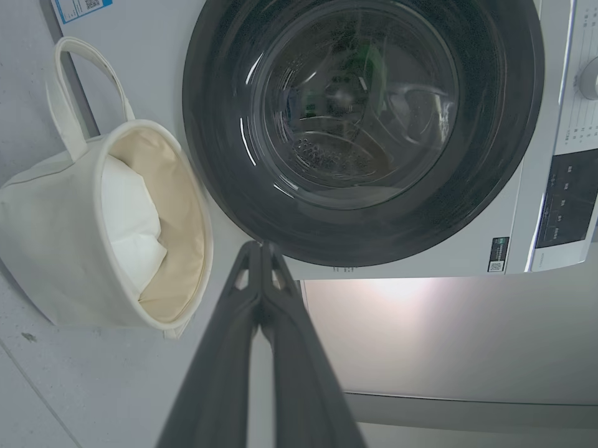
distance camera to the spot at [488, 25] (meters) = 0.36
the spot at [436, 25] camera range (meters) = 0.39
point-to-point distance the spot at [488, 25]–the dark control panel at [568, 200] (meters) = 0.27
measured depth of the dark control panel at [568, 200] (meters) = 0.46
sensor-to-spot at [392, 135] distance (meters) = 0.48
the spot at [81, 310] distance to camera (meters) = 0.39
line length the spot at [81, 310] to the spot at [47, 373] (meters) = 0.20
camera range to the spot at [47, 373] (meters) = 0.47
